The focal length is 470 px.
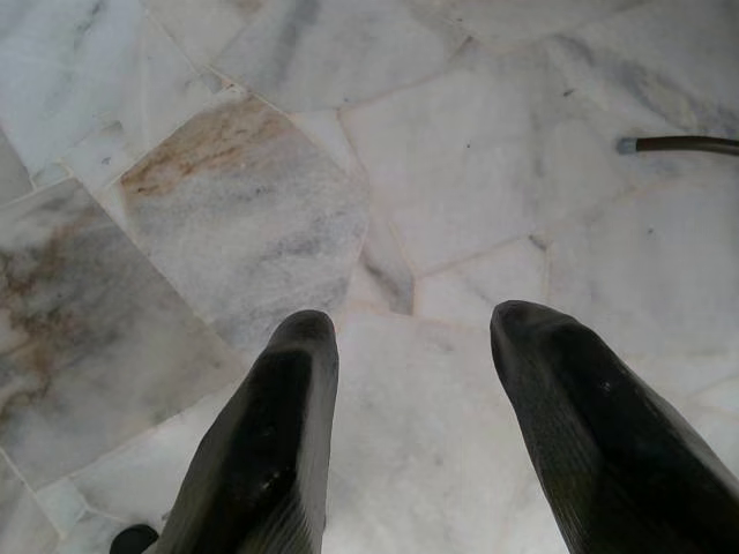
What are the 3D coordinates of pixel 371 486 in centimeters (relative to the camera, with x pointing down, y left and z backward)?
(28.9, -0.1, -64.2)

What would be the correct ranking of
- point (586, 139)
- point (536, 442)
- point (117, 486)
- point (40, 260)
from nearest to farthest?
point (536, 442)
point (117, 486)
point (40, 260)
point (586, 139)

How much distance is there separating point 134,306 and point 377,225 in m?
0.387

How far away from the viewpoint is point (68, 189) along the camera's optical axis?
0.750 meters

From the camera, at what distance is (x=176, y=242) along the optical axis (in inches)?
28.59

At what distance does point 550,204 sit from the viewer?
2.486 ft

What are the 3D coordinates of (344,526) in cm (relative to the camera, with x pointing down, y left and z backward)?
(33.8, 3.5, -63.0)

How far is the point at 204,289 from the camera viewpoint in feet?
2.321

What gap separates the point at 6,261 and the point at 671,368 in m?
1.021

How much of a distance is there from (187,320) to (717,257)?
851mm

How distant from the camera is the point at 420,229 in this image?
28.97 inches

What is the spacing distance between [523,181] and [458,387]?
1.155 feet

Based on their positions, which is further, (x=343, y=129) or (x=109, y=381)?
(x=343, y=129)

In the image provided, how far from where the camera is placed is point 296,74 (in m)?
0.808

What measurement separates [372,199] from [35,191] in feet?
1.785

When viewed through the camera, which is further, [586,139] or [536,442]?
[586,139]

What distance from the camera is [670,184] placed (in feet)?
2.617

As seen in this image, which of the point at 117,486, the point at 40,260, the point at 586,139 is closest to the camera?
the point at 117,486

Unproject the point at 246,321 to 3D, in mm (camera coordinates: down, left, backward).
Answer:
(68, 184, -696)

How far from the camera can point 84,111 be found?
0.790 m

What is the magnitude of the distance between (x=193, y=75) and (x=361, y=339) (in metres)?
0.543

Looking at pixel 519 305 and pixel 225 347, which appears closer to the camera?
pixel 519 305

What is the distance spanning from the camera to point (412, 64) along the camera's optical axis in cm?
82.8
